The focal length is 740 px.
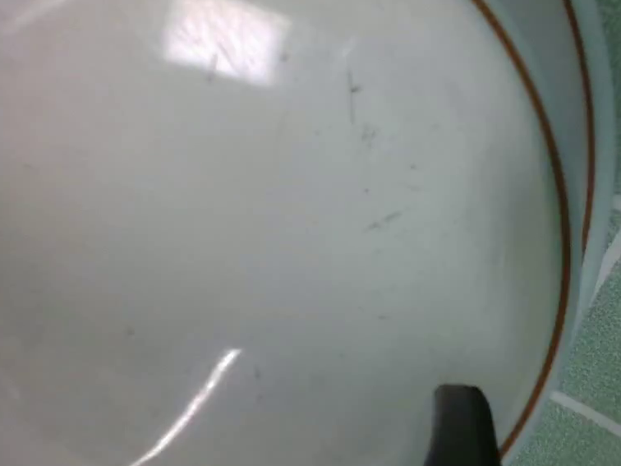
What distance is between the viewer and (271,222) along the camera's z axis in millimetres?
157

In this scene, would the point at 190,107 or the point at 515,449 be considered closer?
the point at 190,107

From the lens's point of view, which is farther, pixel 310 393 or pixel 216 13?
pixel 310 393

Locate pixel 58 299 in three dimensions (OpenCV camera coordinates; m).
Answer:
(-0.054, 0.015, 0.165)

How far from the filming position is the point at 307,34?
0.145 meters

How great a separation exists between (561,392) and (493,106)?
72 mm

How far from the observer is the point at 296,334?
0.535ft

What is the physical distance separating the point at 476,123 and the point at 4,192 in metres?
0.098

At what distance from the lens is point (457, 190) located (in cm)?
15.1

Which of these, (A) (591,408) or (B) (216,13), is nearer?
(B) (216,13)

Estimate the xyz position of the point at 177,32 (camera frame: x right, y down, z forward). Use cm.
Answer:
(-2.6, -3.9, 14.7)

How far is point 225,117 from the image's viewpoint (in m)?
0.152

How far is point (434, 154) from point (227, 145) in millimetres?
42

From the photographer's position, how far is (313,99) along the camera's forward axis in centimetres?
14.9

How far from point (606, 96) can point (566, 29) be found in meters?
0.017

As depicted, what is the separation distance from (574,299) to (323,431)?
6.5 cm

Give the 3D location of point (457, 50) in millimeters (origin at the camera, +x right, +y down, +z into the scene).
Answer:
(29, -35, 144)

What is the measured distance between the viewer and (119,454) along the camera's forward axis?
0.566 ft

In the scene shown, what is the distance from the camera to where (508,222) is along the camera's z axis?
152 millimetres

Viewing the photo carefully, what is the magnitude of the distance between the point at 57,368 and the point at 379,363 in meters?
0.072

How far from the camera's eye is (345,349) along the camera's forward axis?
163 mm
